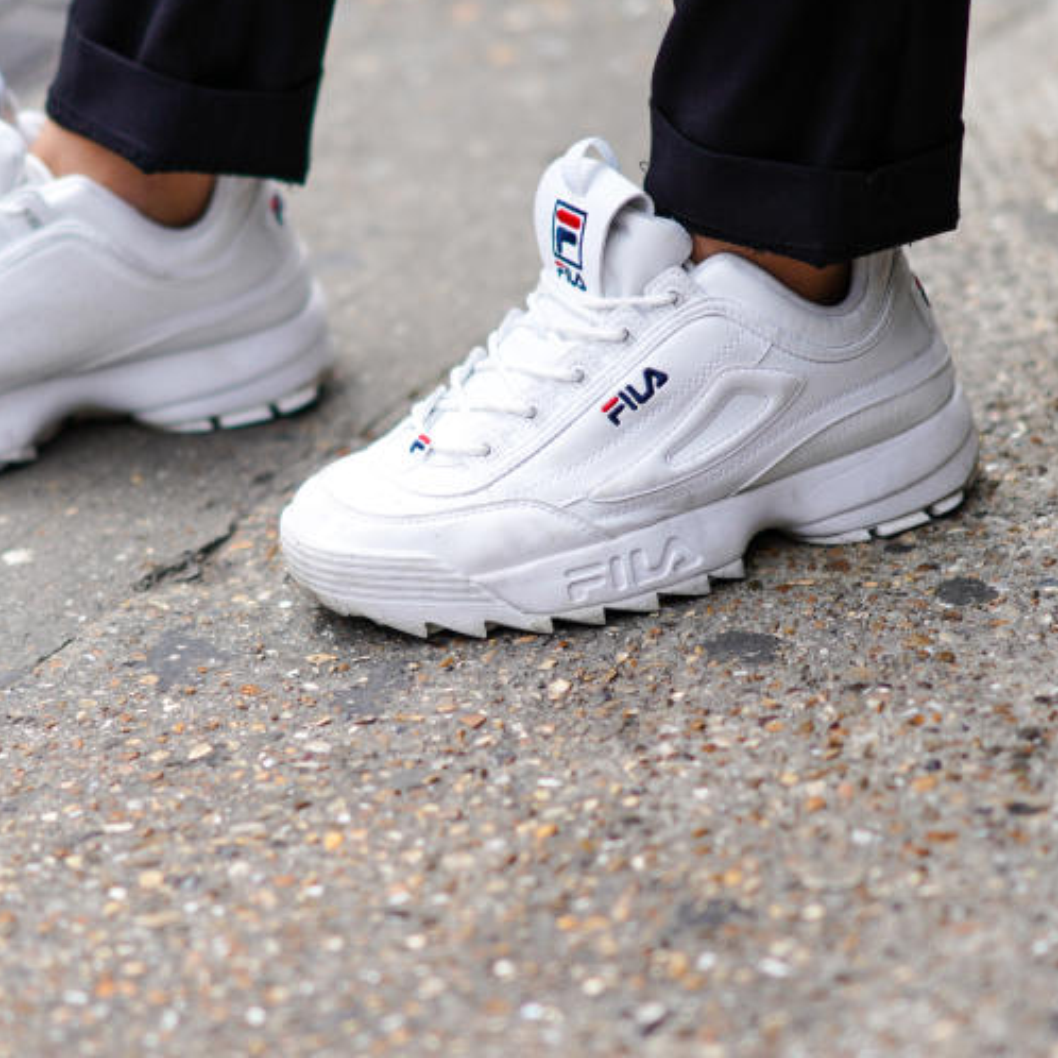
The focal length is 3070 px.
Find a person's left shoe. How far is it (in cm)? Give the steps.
Position in the image: (636, 434)
Edge pixels: (285, 542), (942, 338)
Size in pixels = √((942 − 285)² + (542 − 338)²) = 688 px
Physical size ≈ 25.7 cm
Depth = focal length × physical size ÷ size in pixels = 3070 × 25.7 ÷ 688 = 114.7 cm
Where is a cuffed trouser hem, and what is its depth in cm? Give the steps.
Position in the image: (804, 198)
Edge pixels: (646, 190), (957, 207)
Size in pixels = √((957 − 646)² + (207 − 190)²) = 311 px
Physical size ≈ 11.3 cm
Depth = focal length × physical size ÷ size in pixels = 3070 × 11.3 ÷ 311 = 111.5 cm
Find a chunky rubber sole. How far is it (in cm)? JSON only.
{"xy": [7, 421], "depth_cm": 130.7}
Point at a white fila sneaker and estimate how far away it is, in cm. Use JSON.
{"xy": [5, 330], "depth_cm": 128.4}
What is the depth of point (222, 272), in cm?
130.9
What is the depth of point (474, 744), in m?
1.09
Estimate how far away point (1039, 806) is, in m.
1.02
